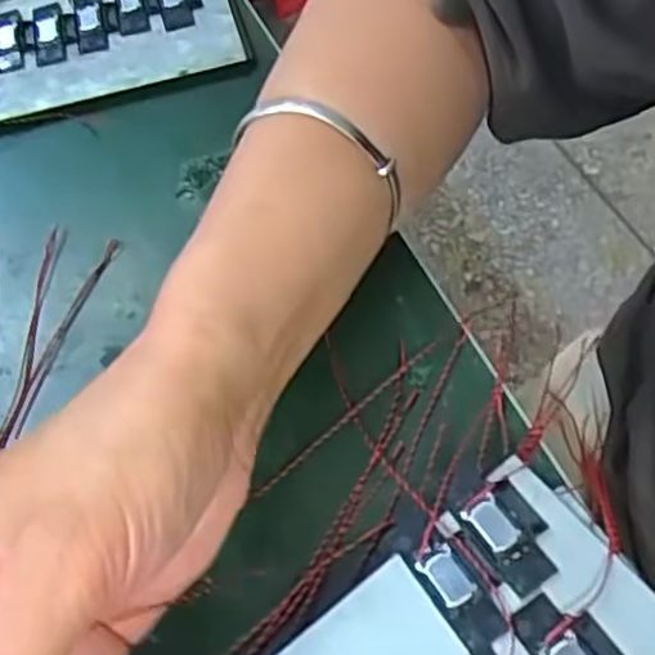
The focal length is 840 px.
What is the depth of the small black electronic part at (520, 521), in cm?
25.1
